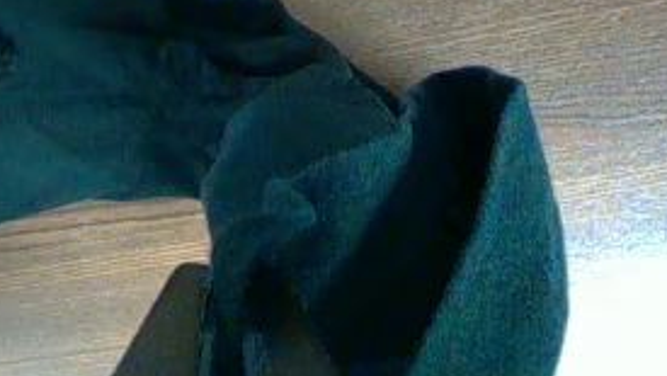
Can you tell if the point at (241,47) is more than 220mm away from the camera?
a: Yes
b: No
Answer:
a
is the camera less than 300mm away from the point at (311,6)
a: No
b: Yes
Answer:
a
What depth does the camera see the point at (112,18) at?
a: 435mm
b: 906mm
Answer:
a
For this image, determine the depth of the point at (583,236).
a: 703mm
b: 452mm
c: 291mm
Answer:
b
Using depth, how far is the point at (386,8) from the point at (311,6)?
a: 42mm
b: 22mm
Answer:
a
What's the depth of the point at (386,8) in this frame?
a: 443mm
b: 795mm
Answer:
a
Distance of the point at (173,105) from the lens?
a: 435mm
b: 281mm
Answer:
a
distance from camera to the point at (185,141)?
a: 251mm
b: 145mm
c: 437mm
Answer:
c
